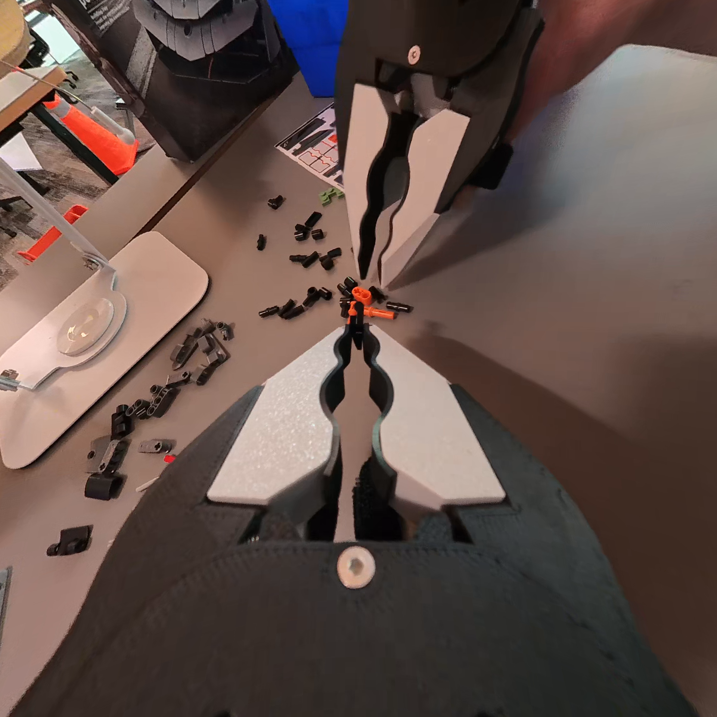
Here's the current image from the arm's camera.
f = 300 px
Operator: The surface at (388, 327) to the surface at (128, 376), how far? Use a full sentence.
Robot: The vector from the surface at (388, 327) to the surface at (128, 376) has a length of 0.225 metres.
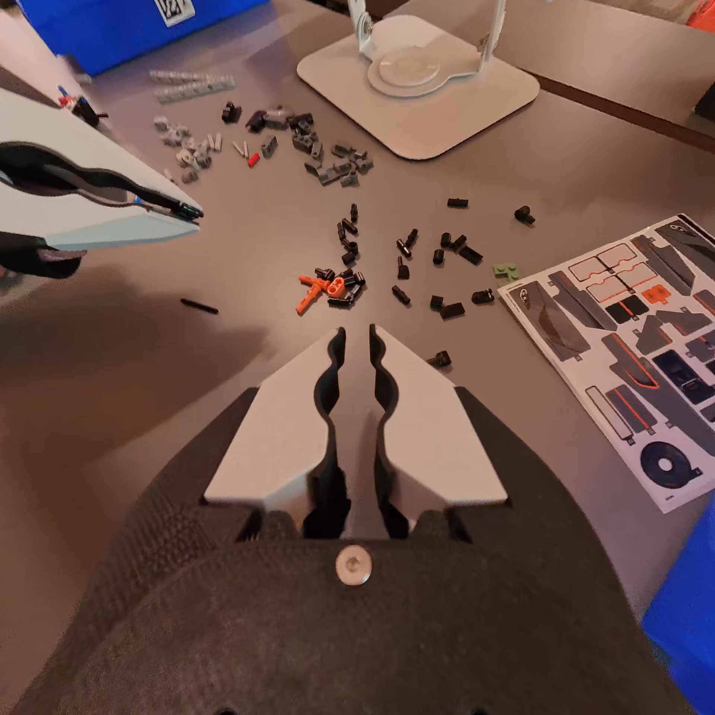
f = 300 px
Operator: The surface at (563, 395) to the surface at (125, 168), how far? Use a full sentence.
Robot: The vector from the surface at (563, 395) to the surface at (125, 168) has a length of 0.266 metres.
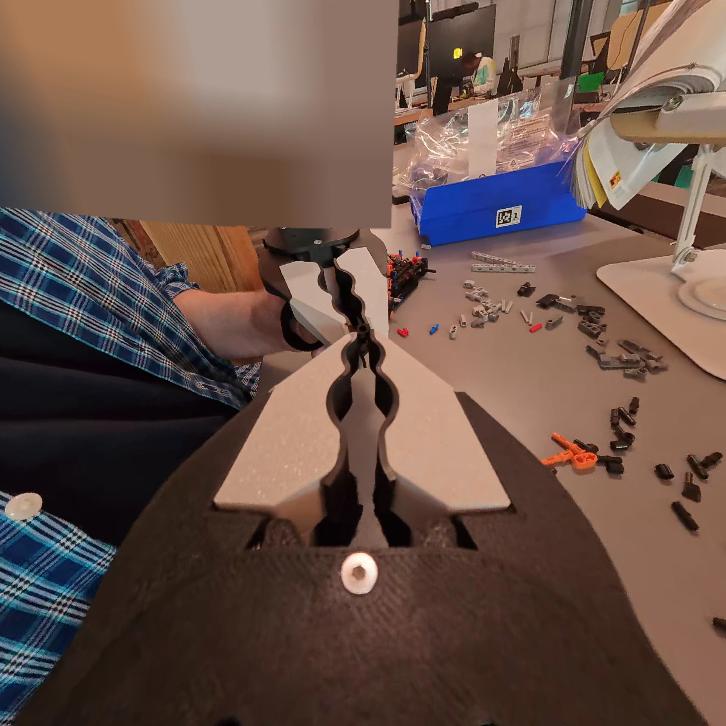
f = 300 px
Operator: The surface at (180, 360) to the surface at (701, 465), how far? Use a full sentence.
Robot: The vector from the surface at (180, 360) to the surface at (701, 465) has a length of 0.436 metres.
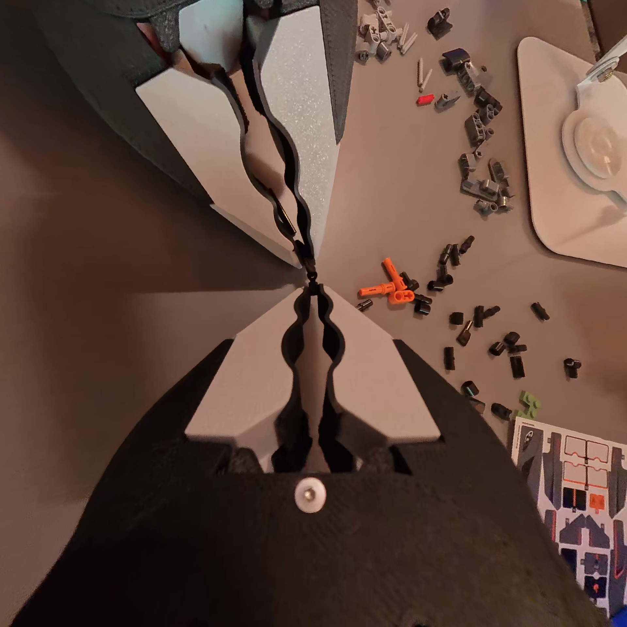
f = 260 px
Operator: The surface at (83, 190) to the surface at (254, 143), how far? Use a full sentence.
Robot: The vector from the surface at (83, 190) to the surface at (254, 143) has a length of 0.099 metres.
